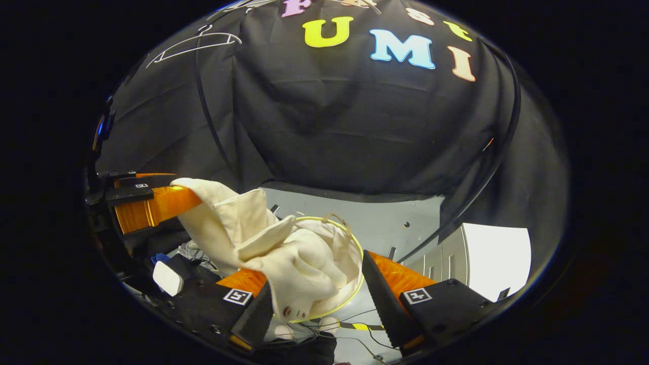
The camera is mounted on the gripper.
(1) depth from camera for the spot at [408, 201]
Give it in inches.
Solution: 48.4
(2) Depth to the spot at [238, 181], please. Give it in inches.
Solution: 47.9
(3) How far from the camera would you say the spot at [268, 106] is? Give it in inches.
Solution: 32.7
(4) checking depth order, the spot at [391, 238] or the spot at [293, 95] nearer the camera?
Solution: spot at [293, 95]
